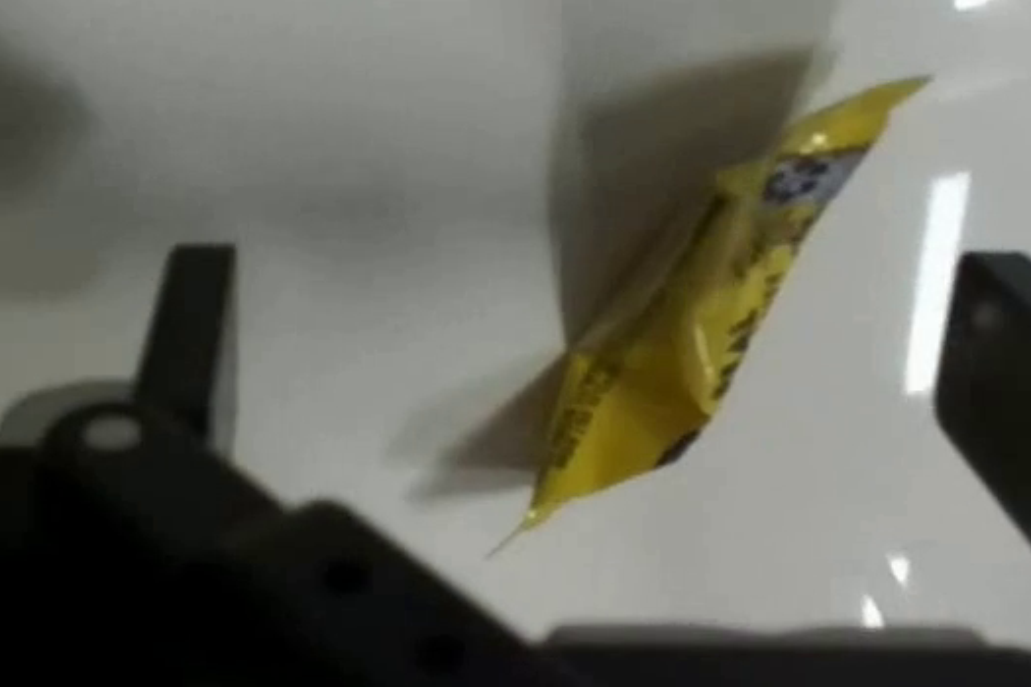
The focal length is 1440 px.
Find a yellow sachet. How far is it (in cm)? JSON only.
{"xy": [704, 318], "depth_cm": 19.1}
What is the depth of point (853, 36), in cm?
17.4
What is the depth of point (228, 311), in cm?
14.4
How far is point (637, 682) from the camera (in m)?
0.090
